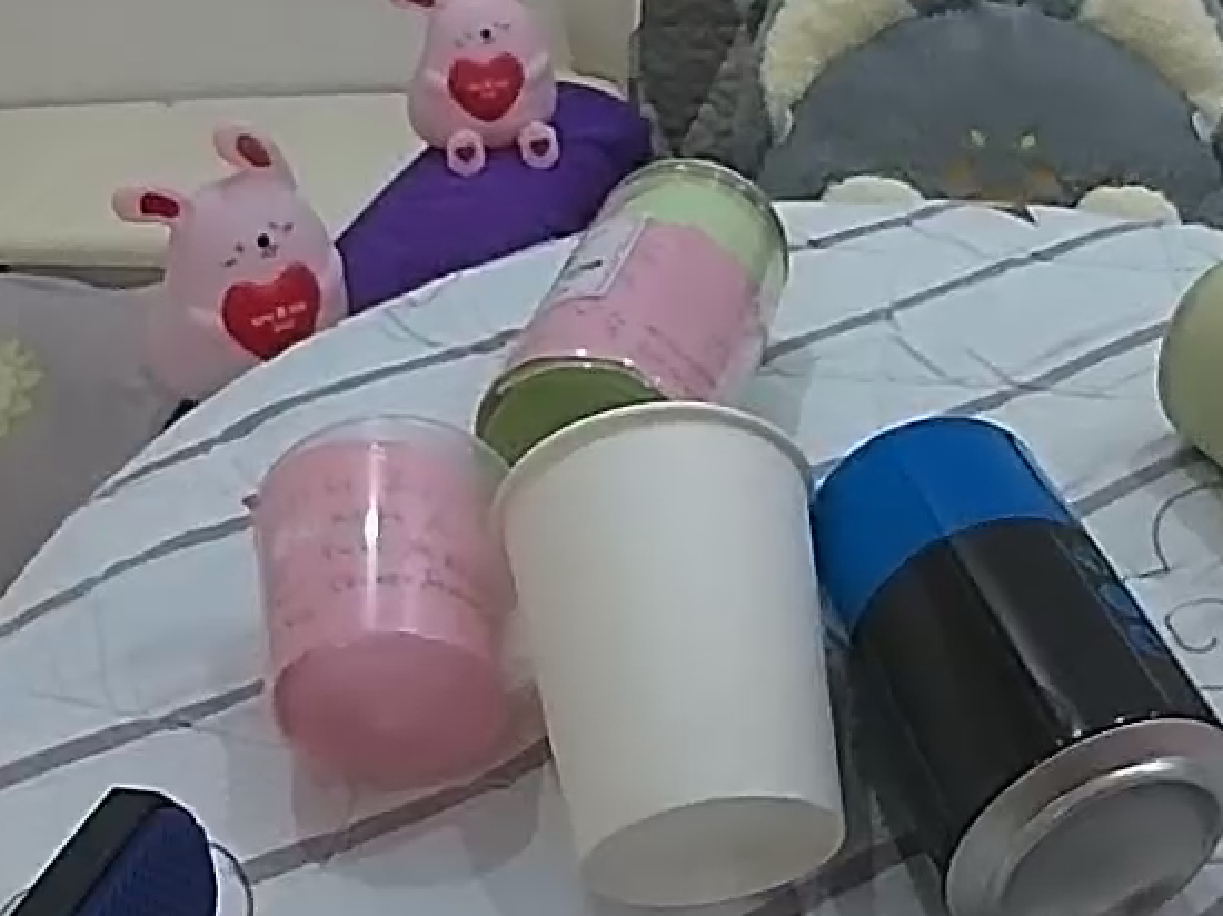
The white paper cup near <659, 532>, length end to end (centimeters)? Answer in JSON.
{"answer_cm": 10.6}
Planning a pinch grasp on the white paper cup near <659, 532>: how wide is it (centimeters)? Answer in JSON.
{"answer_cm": 5.9}
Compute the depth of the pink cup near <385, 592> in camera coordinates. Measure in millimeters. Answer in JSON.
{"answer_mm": 291}
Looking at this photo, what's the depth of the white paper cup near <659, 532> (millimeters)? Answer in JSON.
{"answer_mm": 280}
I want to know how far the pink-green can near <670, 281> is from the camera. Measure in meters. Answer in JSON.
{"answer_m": 0.394}
